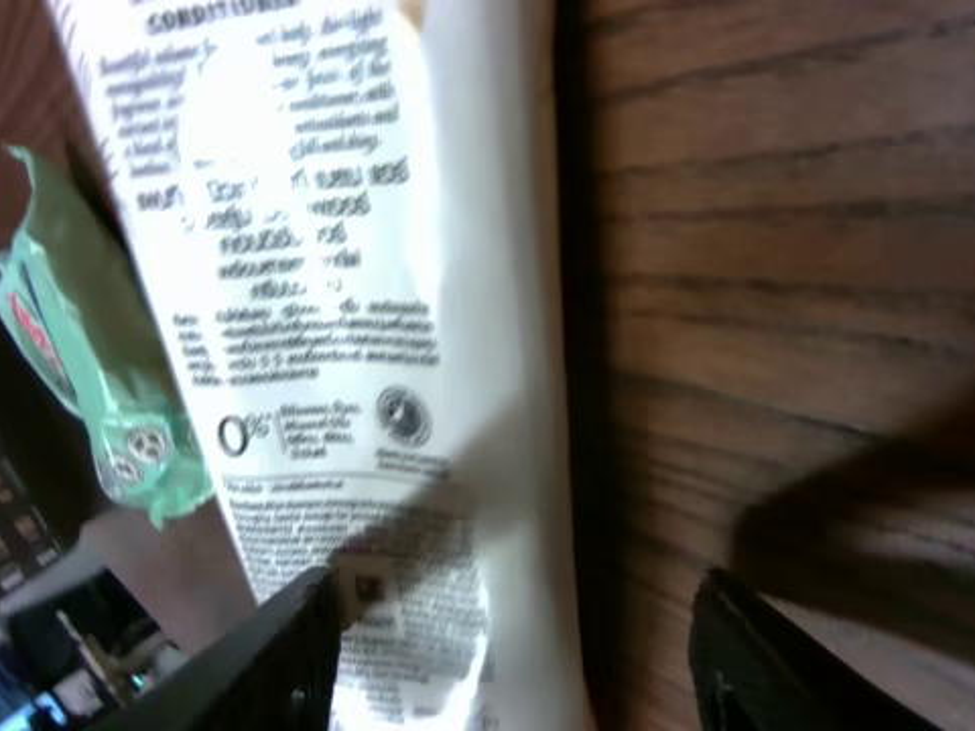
To move the teal snack packet located at (x=68, y=301) closer to the middle of the picture, which way would it have to go, right or left?
Answer:
right
In the camera's image, would moving the cream Pantene tube located at (x=326, y=128) straight to the right head it toward the teal snack packet located at (x=68, y=301)?
Answer:
no
If the camera may only move in a straight line, which of the teal snack packet located at (x=68, y=301) or the cream Pantene tube located at (x=326, y=128) is the longer trip to bump?
Answer:
the teal snack packet
Which side of the photo is the cream Pantene tube located at (x=326, y=128) not on, left or right?
Answer:
right
